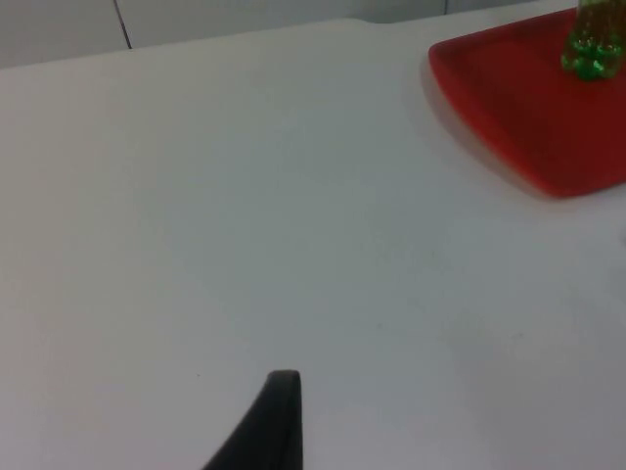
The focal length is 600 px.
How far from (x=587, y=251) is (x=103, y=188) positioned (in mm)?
430

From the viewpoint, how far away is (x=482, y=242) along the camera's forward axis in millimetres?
502

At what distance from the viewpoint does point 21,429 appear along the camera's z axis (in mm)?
412

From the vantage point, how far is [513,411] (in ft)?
1.326

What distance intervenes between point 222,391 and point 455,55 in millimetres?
453

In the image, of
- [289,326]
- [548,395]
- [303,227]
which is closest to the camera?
[548,395]

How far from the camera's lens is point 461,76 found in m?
0.648

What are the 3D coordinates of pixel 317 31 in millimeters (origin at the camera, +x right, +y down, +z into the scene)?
(1, -259, 731)

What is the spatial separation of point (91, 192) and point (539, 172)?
16.05 inches

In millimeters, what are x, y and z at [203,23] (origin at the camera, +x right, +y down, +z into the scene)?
(-133, -263, 715)

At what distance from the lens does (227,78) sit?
0.674 meters

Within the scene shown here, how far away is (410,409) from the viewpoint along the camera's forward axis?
40.8cm

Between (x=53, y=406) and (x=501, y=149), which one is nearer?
(x=53, y=406)

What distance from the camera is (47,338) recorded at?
46.0 cm

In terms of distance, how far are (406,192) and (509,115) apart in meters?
0.151

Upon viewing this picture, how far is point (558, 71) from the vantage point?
647 millimetres

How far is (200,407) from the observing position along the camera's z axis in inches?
16.37

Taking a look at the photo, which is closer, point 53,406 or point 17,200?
point 53,406

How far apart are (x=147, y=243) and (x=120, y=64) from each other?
0.951 feet

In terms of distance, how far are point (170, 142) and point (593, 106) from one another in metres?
0.426

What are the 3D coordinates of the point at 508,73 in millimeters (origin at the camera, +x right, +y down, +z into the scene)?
(206, -185, 650)

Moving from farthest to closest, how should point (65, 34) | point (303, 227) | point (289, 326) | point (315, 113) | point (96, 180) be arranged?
point (65, 34), point (315, 113), point (96, 180), point (303, 227), point (289, 326)

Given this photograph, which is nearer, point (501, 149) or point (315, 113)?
point (501, 149)
